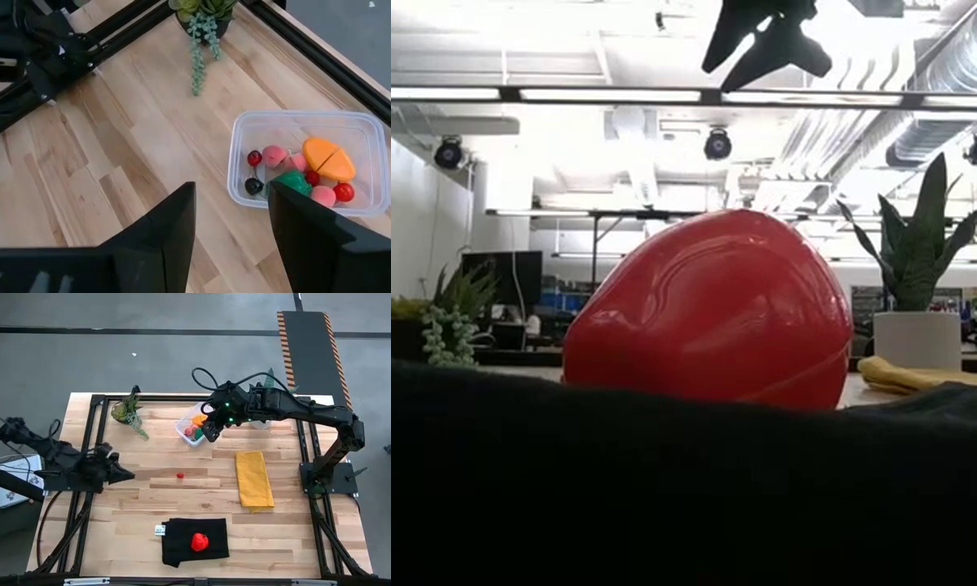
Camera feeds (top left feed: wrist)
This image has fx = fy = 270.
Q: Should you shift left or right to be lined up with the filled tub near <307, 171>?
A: right
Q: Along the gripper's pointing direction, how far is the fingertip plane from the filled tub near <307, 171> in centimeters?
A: 23.3
